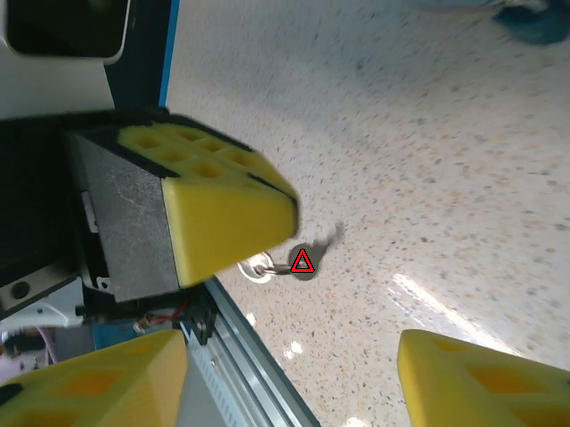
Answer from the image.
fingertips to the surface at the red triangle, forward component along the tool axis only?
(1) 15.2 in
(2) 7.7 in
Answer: 2
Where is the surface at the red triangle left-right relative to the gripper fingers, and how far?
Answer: right 0.5 in
